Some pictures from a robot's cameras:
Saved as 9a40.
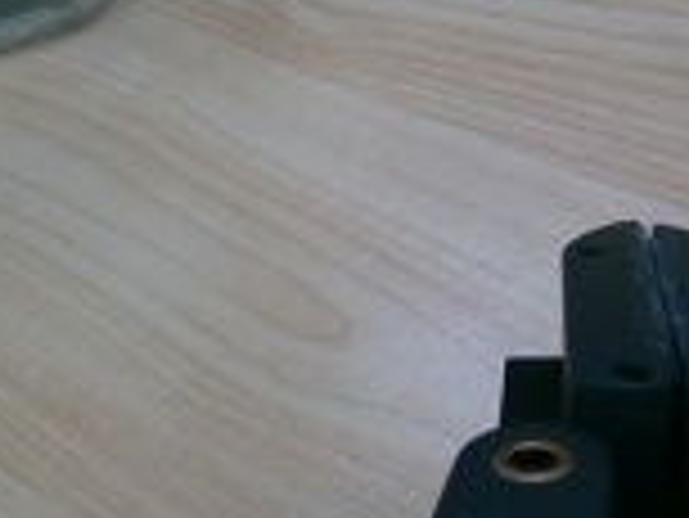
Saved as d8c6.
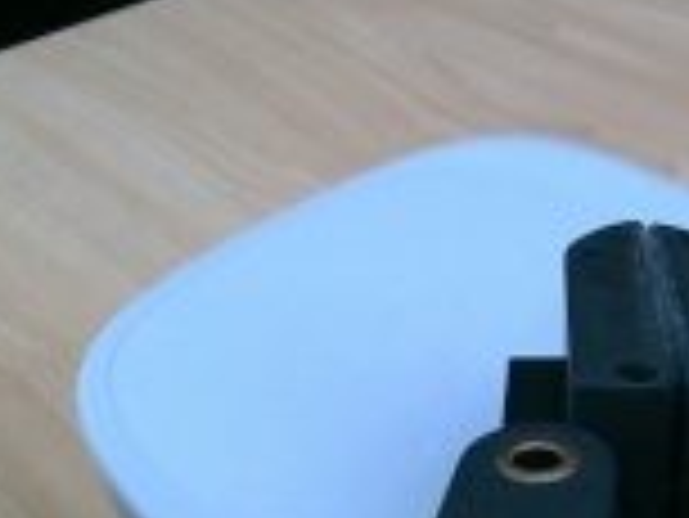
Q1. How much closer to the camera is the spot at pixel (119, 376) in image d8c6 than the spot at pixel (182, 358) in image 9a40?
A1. 2.6cm

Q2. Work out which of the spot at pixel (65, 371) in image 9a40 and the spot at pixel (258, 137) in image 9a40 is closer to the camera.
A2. the spot at pixel (65, 371) in image 9a40

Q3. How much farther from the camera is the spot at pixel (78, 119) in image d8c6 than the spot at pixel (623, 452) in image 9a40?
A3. 36.3cm

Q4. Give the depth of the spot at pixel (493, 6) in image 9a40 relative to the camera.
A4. roughly 21.1cm

